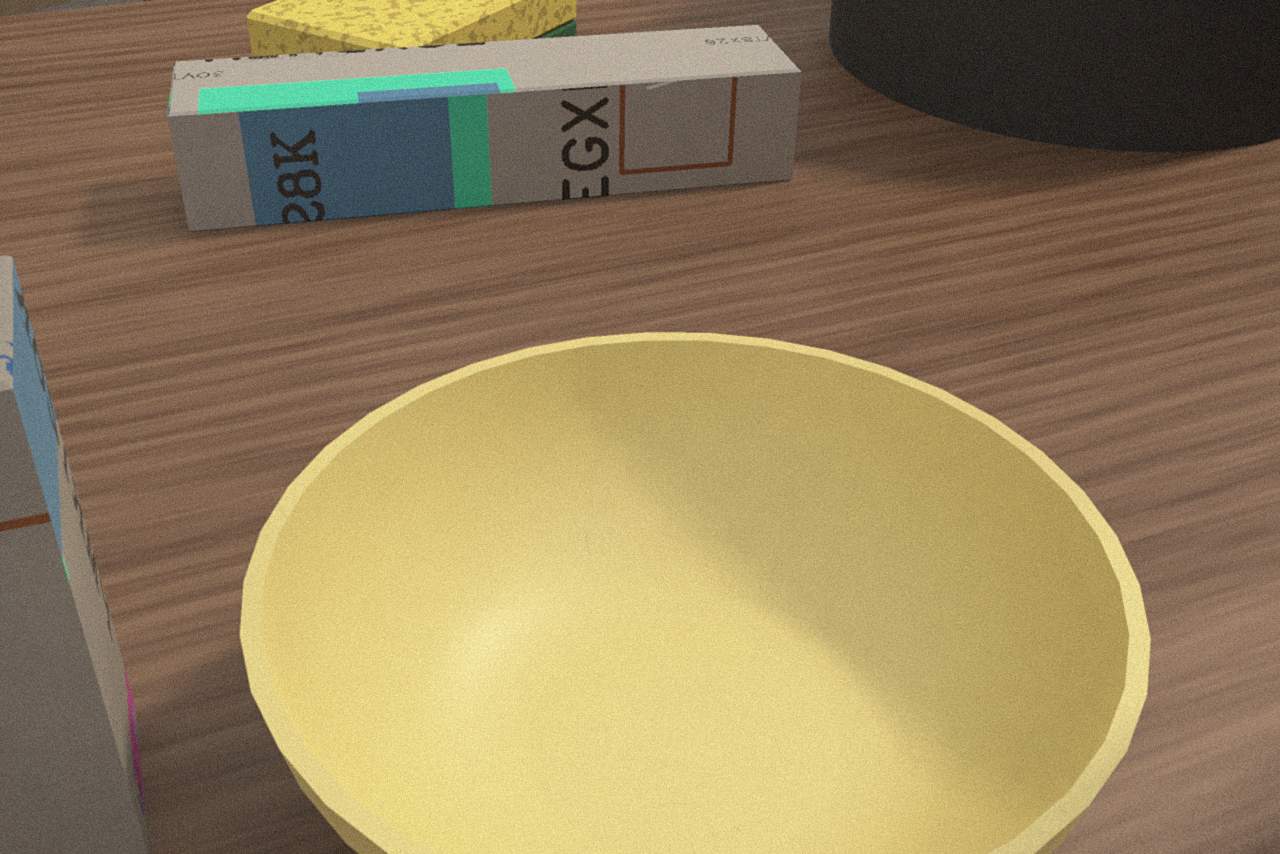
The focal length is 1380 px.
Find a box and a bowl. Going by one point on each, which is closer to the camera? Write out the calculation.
Box: at (479, 124), depth ≈ 40.3 cm
Bowl: at (692, 613), depth ≈ 26.5 cm
Comparison: 26.5 < 40.3
Answer: bowl
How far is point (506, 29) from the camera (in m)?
0.50
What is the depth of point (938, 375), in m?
0.34
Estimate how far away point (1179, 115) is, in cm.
45.4
